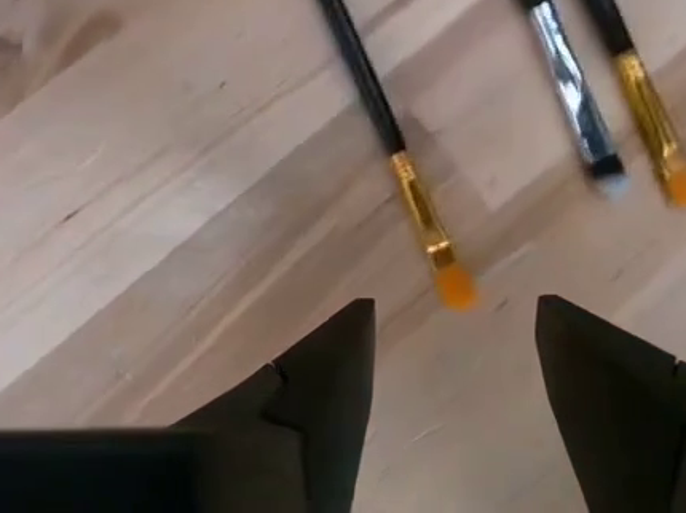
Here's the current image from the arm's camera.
[request] To protect a centred gripper from the paintbrush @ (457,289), on which side should a bumper pad go, left or right?
A: left B: right
[reply] B
[request] From the camera's view, would pushing the silver ferrule @ (594,140) on its right side make it slide toward the paintbrush?
A: no B: yes
[reply] B
[request] Suppose the silver ferrule @ (594,140) leans over sideways onto the gold ferrule @ (434,241). Which side of the silver ferrule @ (594,140) should be propped, right or left, camera's view?
A: right B: left
[reply] B
